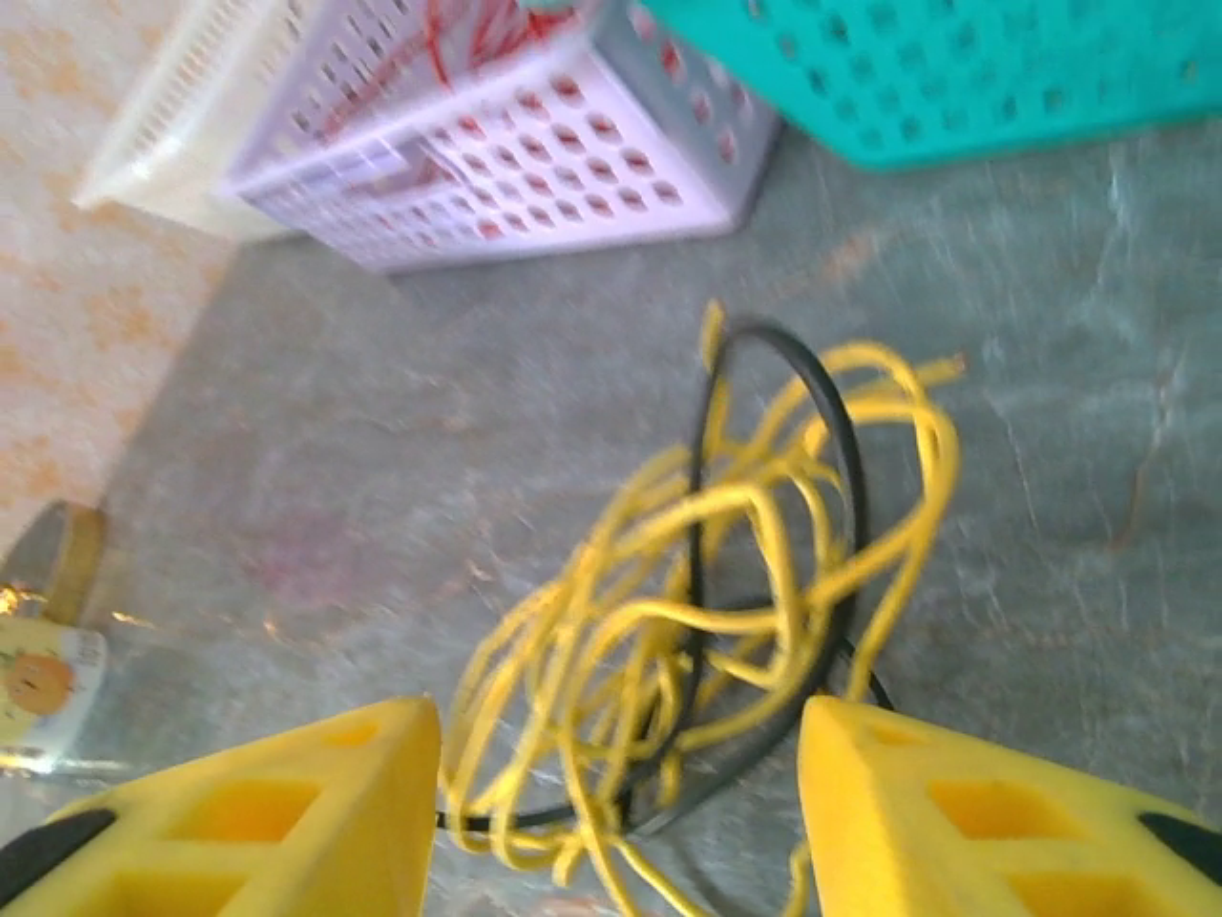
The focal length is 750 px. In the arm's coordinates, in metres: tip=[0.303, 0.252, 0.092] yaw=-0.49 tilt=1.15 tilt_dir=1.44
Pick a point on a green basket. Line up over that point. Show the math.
Green basket: at (898, 81)
Spot straight below the gripper: (864, 802)
Offset right in the image ≈ 0.051 m
Offset up in the image ≈ 0.134 m
Image right, in the arm's axes = (cos(yaw), sin(yaw)) = (cos(-0.49), sin(-0.49)) = (0.882, -0.471)
Image up, in the arm's axes = (-sin(yaw), cos(yaw)) = (0.471, 0.882)
Move = offset right × image right + offset up × image up = 0.051 × (0.882, -0.471) + 0.134 × (0.471, 0.882) = (0.108, 0.094) m
Goal = tip + move = (0.303, 0.252) + (0.108, 0.094) = (0.411, 0.346) m
Length of the move = √(0.108² + 0.094²) = 0.143 m
Lined up already (within 0.02 m)? 0.143 ≥ 0.02, so no
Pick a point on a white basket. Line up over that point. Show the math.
White basket: at (608, 138)
Spot straight below the gripper: (864, 802)
Offset right in the image ≈ -0.020 m
Offset up in the image ≈ 0.164 m
Image right, in the arm's axes = (cos(yaw), sin(yaw)) = (cos(-0.49), sin(-0.49)) = (0.882, -0.471)
Image up, in the arm's axes = (-sin(yaw), cos(yaw)) = (0.471, 0.882)
Move = offset right × image right + offset up × image up = -0.020 × (0.882, -0.471) + 0.164 × (0.471, 0.882) = (0.060, 0.154) m
Goal = tip + move = (0.303, 0.252) + (0.060, 0.154) = (0.363, 0.406) m
Length of the move = √(0.060² + 0.154²) = 0.165 m
Lined up already (within 0.02 m)? 0.165 ≥ 0.02, so no
